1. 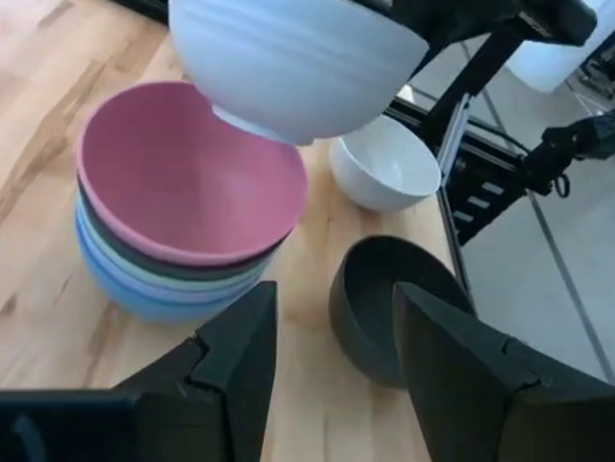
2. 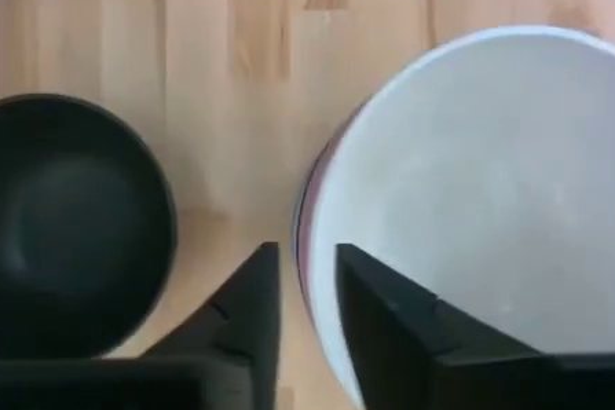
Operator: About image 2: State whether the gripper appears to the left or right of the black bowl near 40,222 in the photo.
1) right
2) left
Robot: 1
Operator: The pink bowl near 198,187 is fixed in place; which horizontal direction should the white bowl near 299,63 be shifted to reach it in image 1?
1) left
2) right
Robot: 1
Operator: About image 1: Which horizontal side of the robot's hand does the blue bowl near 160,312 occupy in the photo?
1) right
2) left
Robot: 2
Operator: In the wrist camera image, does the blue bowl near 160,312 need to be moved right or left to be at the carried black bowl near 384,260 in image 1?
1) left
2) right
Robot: 2
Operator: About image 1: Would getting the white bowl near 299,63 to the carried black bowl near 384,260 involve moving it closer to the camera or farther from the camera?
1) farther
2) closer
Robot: 1
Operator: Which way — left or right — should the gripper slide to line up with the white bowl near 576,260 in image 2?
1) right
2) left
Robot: 1
